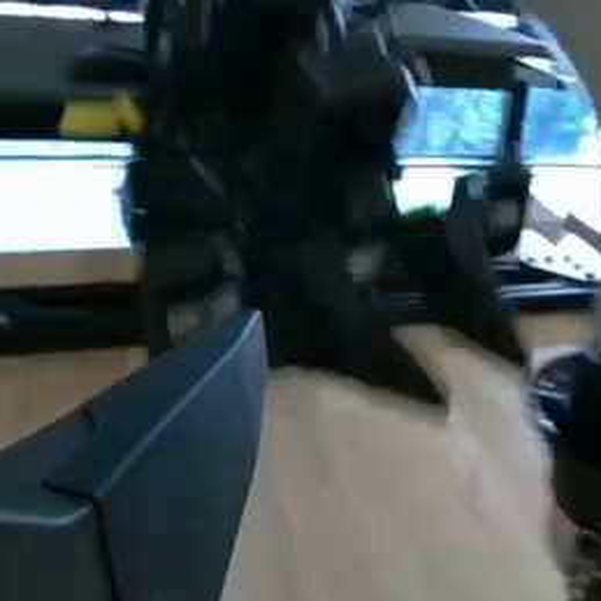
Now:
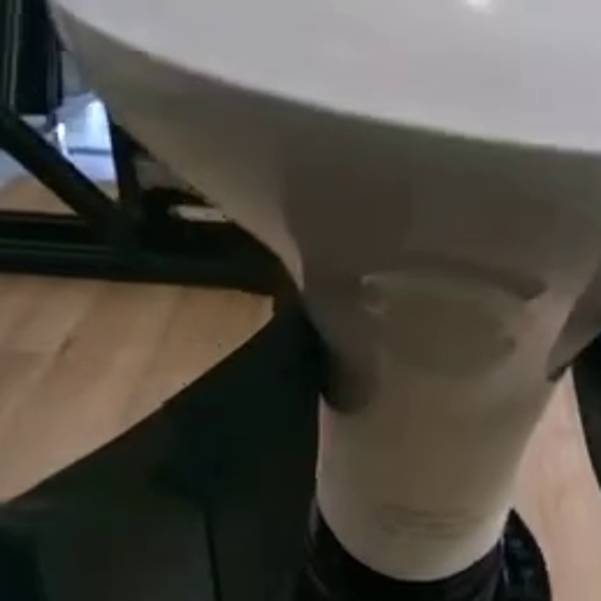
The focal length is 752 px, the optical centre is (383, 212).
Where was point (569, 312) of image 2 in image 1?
moved
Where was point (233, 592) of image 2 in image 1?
on the gripper
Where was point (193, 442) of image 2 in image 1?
on the gripper
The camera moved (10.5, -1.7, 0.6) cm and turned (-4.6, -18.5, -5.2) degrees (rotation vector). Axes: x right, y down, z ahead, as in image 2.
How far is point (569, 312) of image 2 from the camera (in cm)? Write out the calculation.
In image 1: it moved, so can't triangulate
Depth ≈ 7.5 cm
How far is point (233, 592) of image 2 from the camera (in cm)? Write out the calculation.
In image 1: it moves with the camera, so can't triangulate
Depth ≈ 6.5 cm
